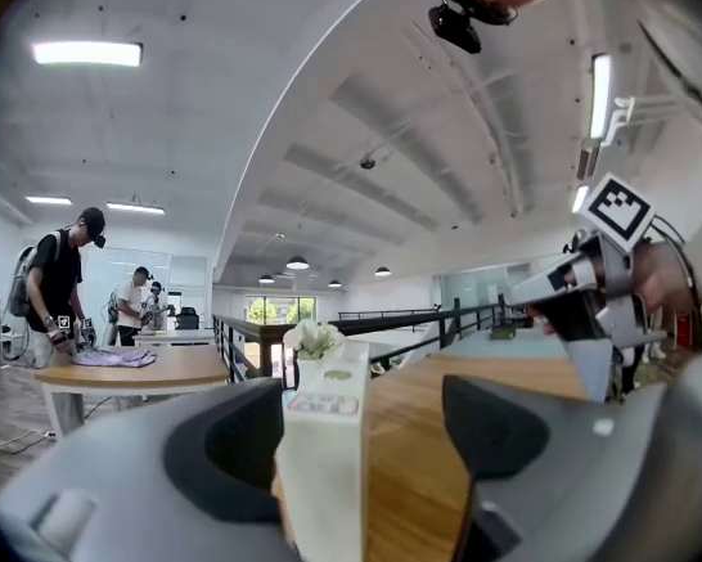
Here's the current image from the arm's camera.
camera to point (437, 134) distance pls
7.8 feet
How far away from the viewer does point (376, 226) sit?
19.3 feet
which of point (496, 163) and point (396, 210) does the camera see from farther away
point (396, 210)
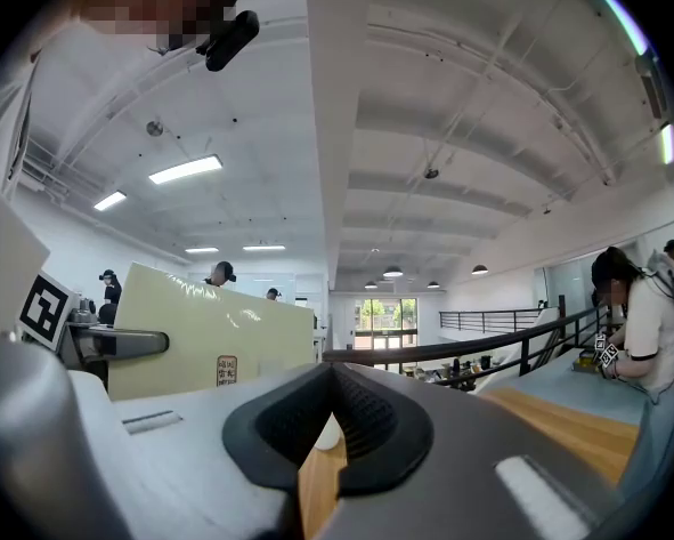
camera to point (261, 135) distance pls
6.6 feet
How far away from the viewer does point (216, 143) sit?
6.4 feet
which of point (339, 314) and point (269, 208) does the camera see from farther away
point (339, 314)
